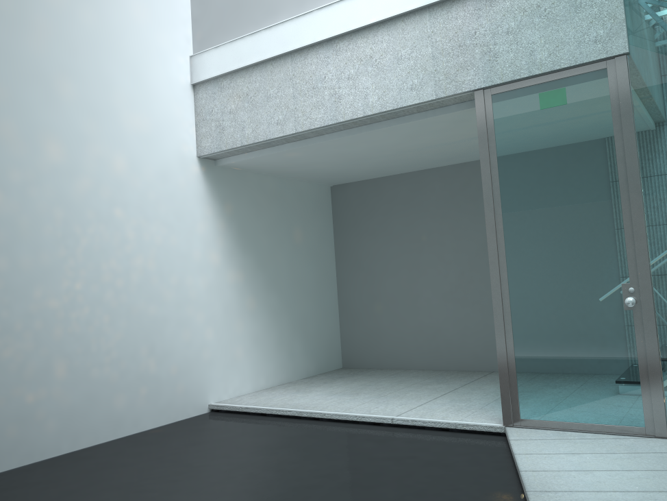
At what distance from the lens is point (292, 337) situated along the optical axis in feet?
19.5

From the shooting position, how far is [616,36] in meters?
3.29

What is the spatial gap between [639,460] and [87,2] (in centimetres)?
446

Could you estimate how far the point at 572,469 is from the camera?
2768 millimetres

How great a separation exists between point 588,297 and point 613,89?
1157 millimetres

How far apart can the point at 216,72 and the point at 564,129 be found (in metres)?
2.82

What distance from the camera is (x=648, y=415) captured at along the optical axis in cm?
322

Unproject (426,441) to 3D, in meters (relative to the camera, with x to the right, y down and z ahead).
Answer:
(0.55, 1.13, 3.63)

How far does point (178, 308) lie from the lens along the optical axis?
4.79m

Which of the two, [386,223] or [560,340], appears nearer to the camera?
[560,340]

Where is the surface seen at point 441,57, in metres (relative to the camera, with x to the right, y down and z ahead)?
(0.69, -1.23, 3.86)

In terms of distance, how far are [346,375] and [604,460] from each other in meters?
3.41

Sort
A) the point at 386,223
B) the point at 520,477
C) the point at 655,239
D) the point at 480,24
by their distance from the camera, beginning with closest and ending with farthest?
1. the point at 520,477
2. the point at 655,239
3. the point at 480,24
4. the point at 386,223

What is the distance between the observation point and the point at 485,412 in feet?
13.3

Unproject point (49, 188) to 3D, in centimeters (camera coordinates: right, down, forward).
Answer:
(-186, -40, 396)

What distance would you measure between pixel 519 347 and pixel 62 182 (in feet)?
10.2

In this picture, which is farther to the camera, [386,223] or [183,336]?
[386,223]

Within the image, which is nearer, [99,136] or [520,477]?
[520,477]

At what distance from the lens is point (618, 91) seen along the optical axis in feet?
10.8

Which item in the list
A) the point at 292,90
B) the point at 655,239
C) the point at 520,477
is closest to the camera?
the point at 520,477

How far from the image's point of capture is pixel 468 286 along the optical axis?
585 cm

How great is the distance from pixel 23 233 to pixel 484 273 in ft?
12.9

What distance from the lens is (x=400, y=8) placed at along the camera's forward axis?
13.1 feet
